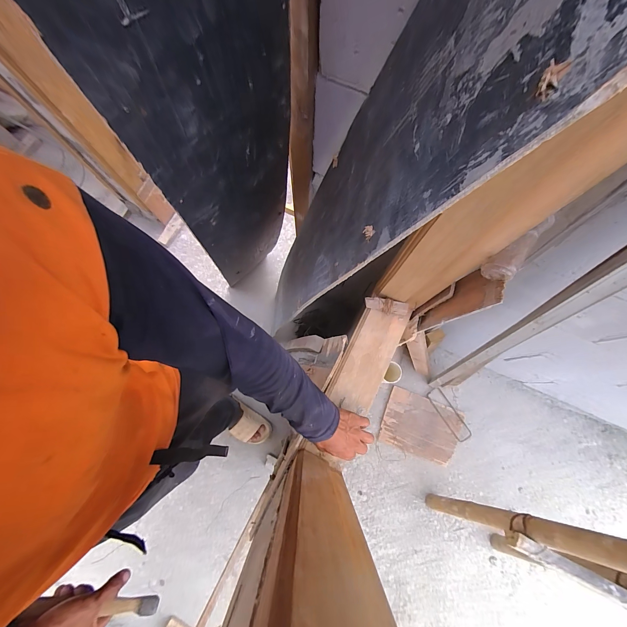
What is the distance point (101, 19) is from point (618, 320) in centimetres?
94.3

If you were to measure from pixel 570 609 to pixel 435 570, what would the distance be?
52.6 centimetres

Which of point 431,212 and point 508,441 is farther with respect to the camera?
point 508,441

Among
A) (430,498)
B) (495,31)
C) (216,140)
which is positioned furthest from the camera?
(430,498)

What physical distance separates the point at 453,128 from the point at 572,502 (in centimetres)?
173.2

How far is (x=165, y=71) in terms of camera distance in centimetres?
26.8

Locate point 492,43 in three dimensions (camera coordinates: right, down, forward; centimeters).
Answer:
(11.8, -17.8, 19.0)

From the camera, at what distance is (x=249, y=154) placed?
467 mm

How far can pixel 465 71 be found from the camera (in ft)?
0.693

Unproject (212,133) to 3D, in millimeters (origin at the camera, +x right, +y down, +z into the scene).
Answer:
(-129, -229, 368)

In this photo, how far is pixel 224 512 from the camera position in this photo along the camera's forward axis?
3.977 feet

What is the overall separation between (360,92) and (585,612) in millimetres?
1914

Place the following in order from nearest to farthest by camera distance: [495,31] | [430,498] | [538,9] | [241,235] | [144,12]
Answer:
1. [538,9]
2. [495,31]
3. [144,12]
4. [241,235]
5. [430,498]

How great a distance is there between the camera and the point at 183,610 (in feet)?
3.669

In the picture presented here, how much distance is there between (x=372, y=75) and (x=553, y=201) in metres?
0.288

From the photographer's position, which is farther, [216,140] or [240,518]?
[240,518]

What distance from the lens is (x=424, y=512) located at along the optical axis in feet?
4.058

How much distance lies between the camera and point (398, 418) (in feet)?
4.265

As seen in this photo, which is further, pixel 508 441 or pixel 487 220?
pixel 508 441

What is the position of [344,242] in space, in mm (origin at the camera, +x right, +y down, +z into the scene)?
(44, -101, 411)

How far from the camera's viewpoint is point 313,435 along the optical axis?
497mm

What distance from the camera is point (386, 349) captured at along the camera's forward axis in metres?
0.673

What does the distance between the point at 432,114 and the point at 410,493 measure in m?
1.425
